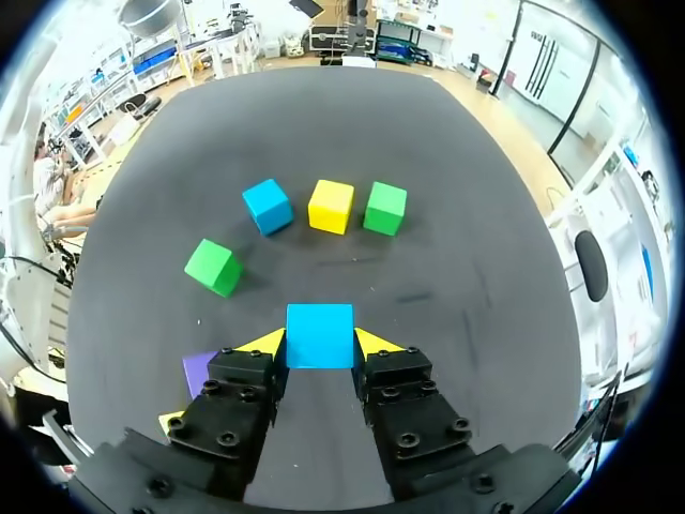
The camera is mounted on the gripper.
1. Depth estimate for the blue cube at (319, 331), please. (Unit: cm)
9.7
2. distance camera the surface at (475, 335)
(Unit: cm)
15.3
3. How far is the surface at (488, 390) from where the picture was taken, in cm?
12.9
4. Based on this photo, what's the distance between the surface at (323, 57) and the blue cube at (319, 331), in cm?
328.7
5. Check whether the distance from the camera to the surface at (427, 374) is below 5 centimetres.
No
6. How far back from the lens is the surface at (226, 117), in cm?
28.7
